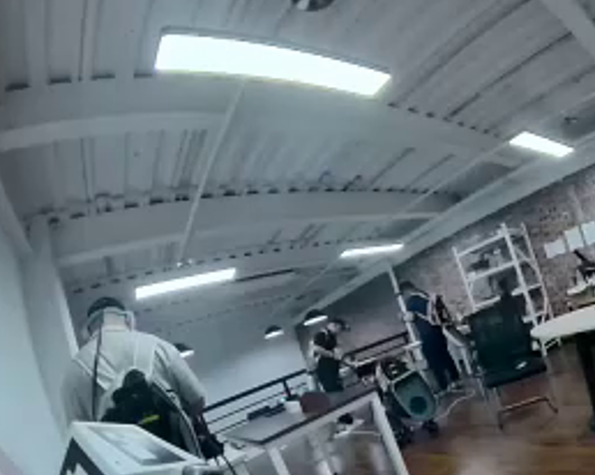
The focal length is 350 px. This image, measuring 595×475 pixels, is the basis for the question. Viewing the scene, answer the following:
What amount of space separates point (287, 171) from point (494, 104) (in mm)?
2159

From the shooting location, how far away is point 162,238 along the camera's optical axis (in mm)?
3569

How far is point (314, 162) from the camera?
375.0 centimetres

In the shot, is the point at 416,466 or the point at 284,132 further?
the point at 284,132

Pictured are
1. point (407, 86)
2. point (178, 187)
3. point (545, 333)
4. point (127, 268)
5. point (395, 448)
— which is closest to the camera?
point (545, 333)

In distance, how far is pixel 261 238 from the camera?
481.8cm

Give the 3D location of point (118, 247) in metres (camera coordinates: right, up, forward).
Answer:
(-1.674, -0.023, 3.473)

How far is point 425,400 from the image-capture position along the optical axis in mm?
2426

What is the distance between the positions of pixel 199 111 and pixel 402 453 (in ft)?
9.722

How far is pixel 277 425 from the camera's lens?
1812mm

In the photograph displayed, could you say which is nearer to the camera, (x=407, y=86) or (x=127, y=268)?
(x=407, y=86)

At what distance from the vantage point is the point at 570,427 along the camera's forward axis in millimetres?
1514

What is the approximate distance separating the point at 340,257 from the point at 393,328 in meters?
1.259

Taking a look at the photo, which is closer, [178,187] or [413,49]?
[413,49]

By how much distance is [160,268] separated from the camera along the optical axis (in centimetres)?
473.3

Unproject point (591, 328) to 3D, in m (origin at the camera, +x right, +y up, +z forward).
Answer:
(1.408, -0.356, 1.266)

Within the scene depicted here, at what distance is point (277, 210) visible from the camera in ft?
13.218

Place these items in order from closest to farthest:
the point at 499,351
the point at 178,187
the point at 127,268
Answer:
1. the point at 499,351
2. the point at 178,187
3. the point at 127,268

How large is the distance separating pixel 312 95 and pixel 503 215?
140.18 inches

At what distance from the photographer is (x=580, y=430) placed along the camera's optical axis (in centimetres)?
142.4

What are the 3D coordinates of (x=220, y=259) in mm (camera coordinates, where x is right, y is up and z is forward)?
(-1015, -264, 4927)

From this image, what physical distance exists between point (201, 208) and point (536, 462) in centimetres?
361.0

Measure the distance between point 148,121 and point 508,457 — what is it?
320.5 centimetres
